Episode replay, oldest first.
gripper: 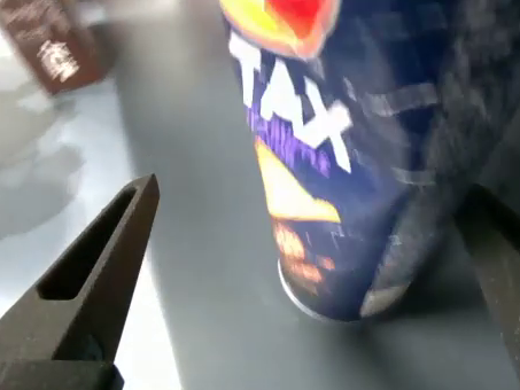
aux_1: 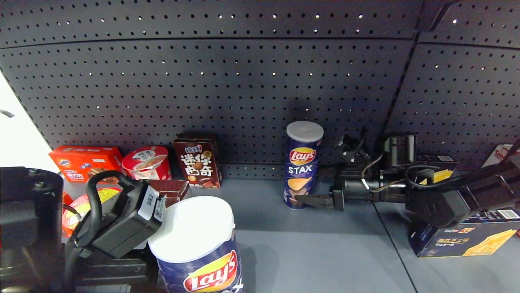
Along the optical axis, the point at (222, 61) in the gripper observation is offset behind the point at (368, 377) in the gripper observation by 0.135 metres.
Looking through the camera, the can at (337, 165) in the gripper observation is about 0.081 metres away.
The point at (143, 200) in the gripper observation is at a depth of 0.110 metres.
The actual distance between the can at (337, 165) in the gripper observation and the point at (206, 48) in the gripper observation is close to 0.268 metres.
